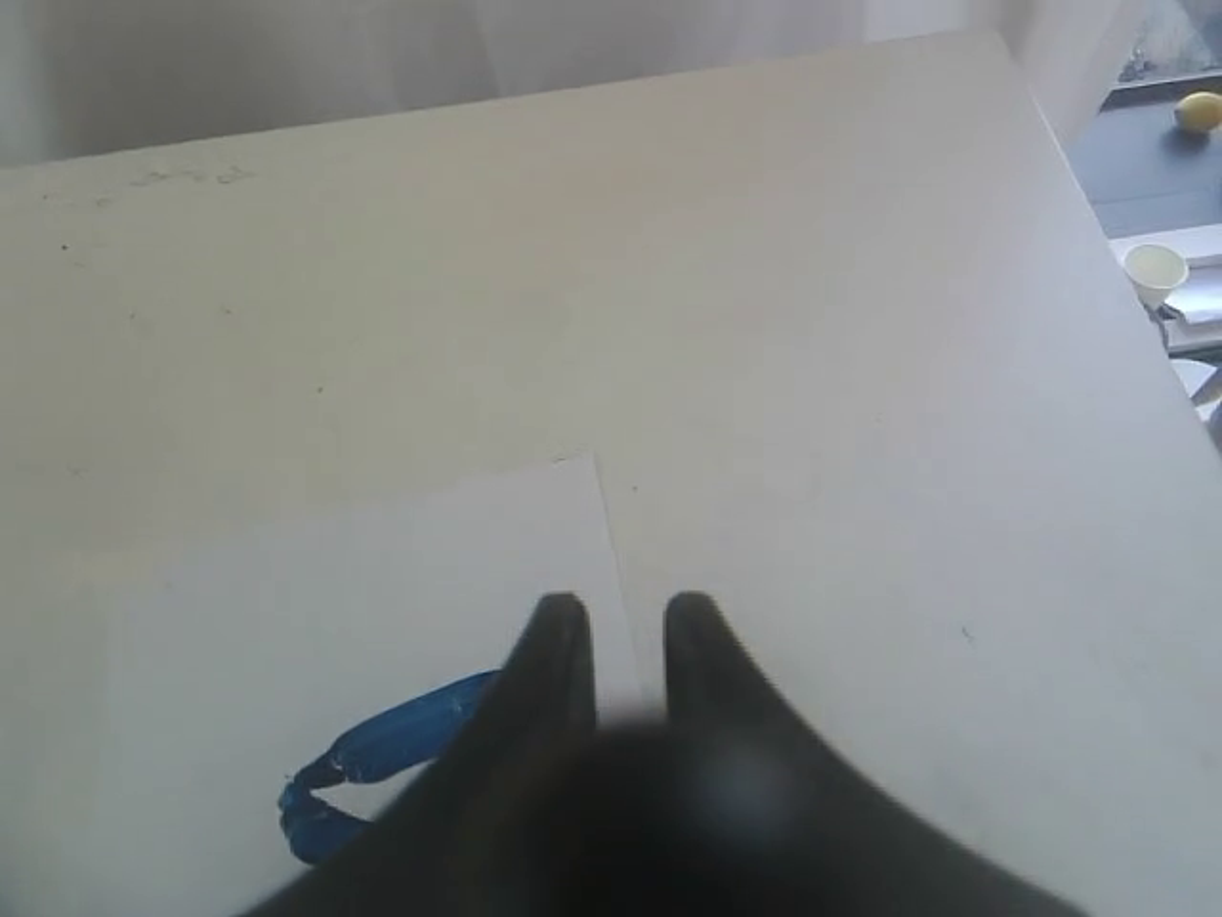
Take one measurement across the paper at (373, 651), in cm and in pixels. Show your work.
True span ≈ 21.6 cm
Edge pixels: (101, 795), (606, 529)
Apparent span = √((606 - 101)² + (795 - 529)²) = 571 px
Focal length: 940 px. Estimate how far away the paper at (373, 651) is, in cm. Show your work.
Depth = focal length · true span / apparent span = 940 · 21.6 / 571 = 35.6 cm
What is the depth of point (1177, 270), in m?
1.507
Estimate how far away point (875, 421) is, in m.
0.410
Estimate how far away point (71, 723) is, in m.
0.374
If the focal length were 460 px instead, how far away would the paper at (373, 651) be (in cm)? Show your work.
Depth = focal length · true span / apparent span = 460 · 21.6 / 571 = 17.4 cm
